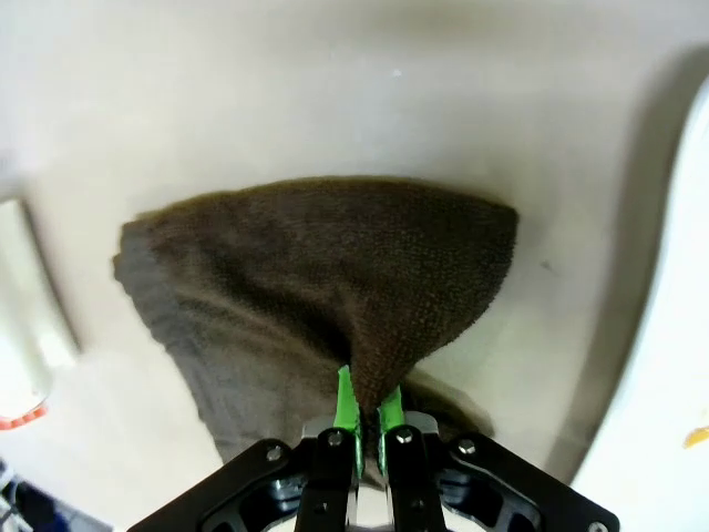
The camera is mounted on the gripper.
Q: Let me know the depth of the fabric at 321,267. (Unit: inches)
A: 5.3 in, roughly.
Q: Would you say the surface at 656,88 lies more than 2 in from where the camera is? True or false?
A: true
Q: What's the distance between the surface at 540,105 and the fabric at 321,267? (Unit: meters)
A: About 0.090 m.
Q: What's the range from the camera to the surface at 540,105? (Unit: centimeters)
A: Close to 11.2 cm.
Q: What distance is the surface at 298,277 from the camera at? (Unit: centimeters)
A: It's 13.8 cm away.
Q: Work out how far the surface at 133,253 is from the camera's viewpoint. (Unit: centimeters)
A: Around 15.3 cm.
